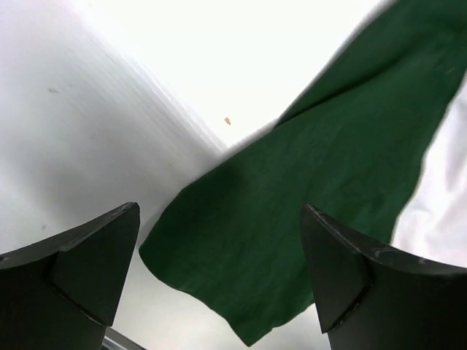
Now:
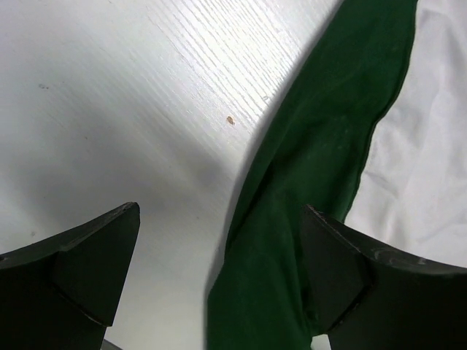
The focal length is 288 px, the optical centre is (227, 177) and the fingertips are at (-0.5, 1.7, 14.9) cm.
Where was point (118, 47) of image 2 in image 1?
[121, 52]
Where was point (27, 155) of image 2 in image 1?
[39, 155]
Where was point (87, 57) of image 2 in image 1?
[93, 62]
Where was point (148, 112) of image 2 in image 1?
[150, 114]
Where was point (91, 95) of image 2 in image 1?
[97, 99]
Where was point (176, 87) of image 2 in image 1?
[177, 90]
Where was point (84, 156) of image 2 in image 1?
[91, 155]
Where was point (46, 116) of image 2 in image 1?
[55, 118]
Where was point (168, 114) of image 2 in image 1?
[169, 116]
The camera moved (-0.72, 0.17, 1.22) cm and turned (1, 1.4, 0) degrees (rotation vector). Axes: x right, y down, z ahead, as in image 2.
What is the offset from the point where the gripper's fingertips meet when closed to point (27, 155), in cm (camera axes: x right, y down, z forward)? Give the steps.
In image 1: (39, 155)
Lens distortion: small
With the camera's turn undone = (39, 155) rotated by (-1, -1.4, 0) degrees = (29, 160)
Shift in y = 160 − 155 = 5 px, too small to triangulate
Depth by eye ≈ 18.7 cm
Right of the camera ≈ -13.2 cm
Down from the camera ≈ -1.5 cm
From the fingertips = (right, down, depth) − fingertips = (-13.2, -1.5, 18.7) − (-0.5, 1.7, 14.9) = (-12.7, -3.2, 3.8) cm
Would closing now pinch that exact spot? no
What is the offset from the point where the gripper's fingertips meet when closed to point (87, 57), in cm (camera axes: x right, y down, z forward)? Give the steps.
In image 1: (93, 62)
Lens distortion: small
With the camera's turn undone = (93, 62) rotated by (-1, -1.4, 0) degrees = (85, 66)
Shift in y = 66 − 57 = 9 px, too small to triangulate
Depth by eye ≈ 17.4 cm
Right of the camera ≈ -8.6 cm
Down from the camera ≈ -7.4 cm
From the fingertips = (right, down, depth) − fingertips = (-8.6, -7.4, 17.4) − (-0.5, 1.7, 14.9) = (-8.1, -9.1, 2.5) cm
Would closing now pinch that exact spot? no
